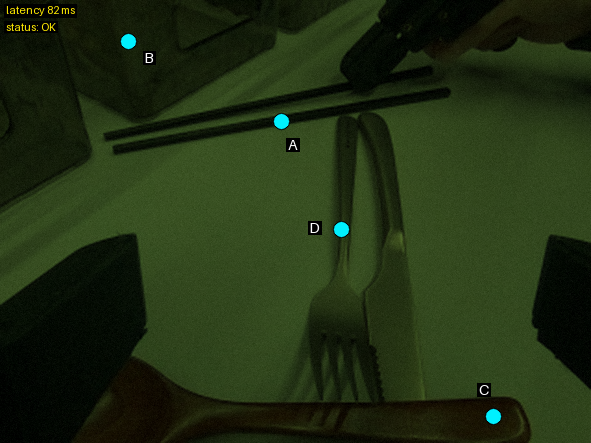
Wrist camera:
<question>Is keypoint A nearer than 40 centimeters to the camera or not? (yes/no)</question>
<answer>yes</answer>
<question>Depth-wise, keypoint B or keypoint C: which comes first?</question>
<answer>keypoint C</answer>
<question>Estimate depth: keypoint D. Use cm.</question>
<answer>around 19.9 centimeters</answer>
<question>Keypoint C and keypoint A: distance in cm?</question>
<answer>around 19.4 centimeters</answer>
